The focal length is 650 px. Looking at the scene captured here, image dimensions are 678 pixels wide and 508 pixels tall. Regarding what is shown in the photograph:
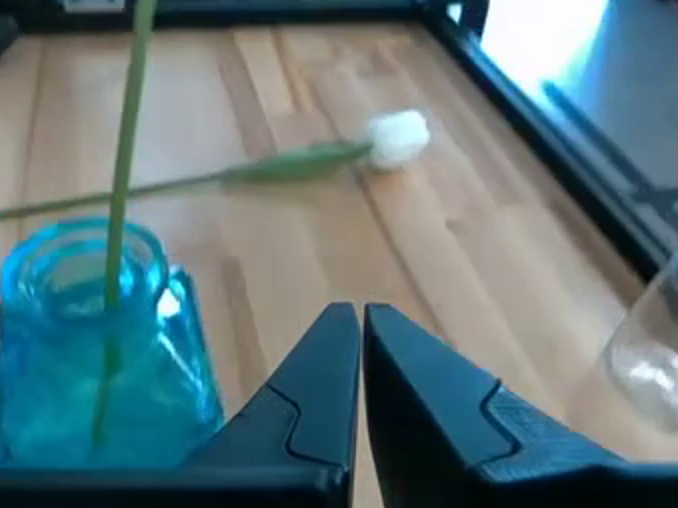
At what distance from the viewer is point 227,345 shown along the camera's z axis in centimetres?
32.2

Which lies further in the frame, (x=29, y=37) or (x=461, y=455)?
(x=29, y=37)

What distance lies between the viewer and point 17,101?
1.511 ft

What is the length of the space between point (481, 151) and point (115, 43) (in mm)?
320

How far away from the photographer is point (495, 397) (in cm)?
7.4

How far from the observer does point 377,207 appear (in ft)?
1.359

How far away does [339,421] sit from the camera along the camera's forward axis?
6.7 centimetres

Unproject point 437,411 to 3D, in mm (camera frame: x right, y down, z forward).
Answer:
(10, 17, 71)

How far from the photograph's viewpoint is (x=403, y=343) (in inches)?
3.52

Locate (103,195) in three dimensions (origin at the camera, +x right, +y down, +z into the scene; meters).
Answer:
(-0.145, -0.036, 0.392)

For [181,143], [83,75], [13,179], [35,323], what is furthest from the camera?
[83,75]

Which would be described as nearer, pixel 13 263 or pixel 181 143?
pixel 13 263

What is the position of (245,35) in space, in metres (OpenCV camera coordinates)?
(-0.085, -0.197, 0.573)

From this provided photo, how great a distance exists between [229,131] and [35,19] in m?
0.221

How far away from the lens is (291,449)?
0.202ft

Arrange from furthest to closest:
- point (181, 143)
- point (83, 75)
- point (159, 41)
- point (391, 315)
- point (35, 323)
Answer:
point (159, 41) > point (83, 75) > point (181, 143) > point (35, 323) > point (391, 315)

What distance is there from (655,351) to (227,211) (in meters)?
0.243

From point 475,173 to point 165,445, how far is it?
321mm

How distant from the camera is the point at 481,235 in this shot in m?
0.405

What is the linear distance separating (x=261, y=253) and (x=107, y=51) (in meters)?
0.273

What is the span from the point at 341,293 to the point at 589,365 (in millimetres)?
132

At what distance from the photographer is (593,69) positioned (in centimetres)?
247.0

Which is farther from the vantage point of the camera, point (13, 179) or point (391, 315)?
point (13, 179)
